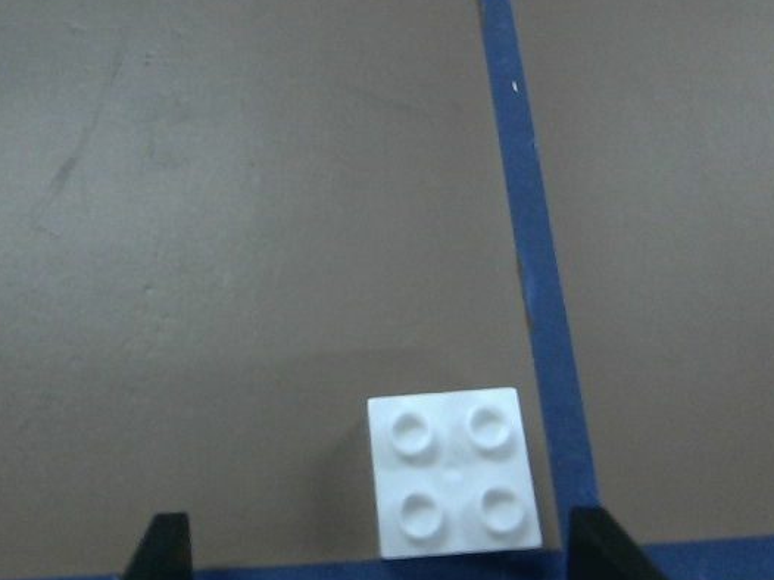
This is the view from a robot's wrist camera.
fingertips → the block located at (x=455, y=489): 3.1 cm
